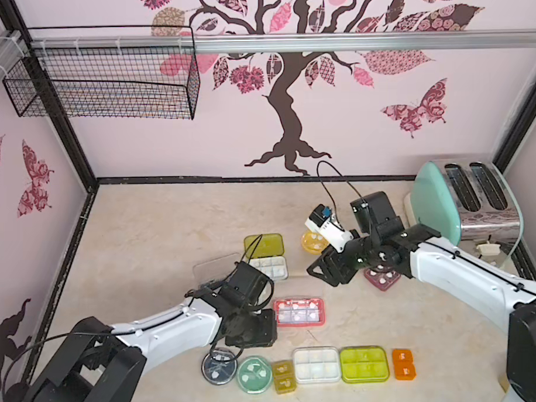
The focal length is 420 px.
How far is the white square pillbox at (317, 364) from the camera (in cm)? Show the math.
Physical span ≈ 9.6 cm
Edge pixels: (294, 364), (340, 364)
Apparent span = 340 - 294 = 46 px
Depth = focal length × physical span / apparent span = 420 × 9.6 / 46 = 87.7 cm
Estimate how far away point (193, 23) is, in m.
0.93
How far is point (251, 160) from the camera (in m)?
1.23
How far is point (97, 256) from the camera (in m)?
1.08
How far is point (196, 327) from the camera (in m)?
0.59
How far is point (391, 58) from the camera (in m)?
1.02
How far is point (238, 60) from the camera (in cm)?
100.3
